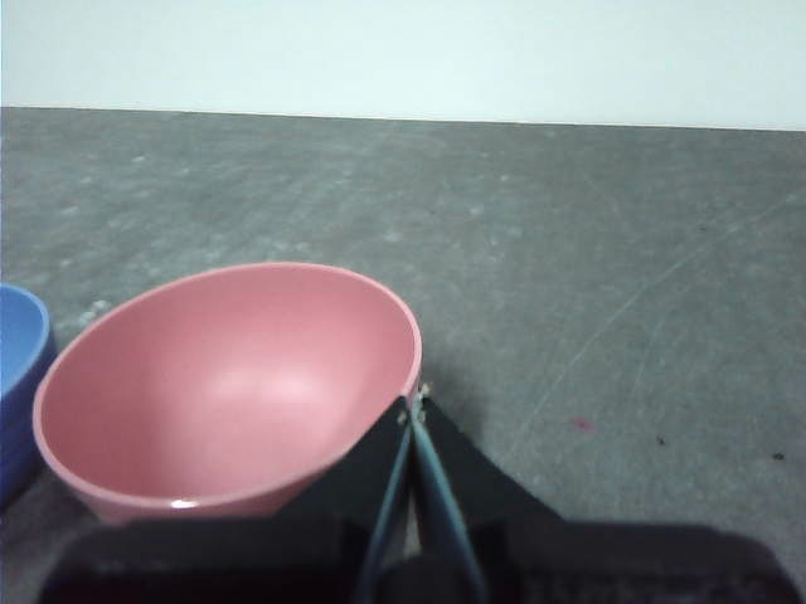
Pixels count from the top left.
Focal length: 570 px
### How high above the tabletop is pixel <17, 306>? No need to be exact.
It's 6 cm up.

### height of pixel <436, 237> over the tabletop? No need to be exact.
It's 0 cm up.

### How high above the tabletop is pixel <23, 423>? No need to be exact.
Its height is 4 cm.

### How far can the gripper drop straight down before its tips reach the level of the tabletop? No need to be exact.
The tips are 12 cm up.

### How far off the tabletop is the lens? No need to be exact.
The camera is at 22 cm.

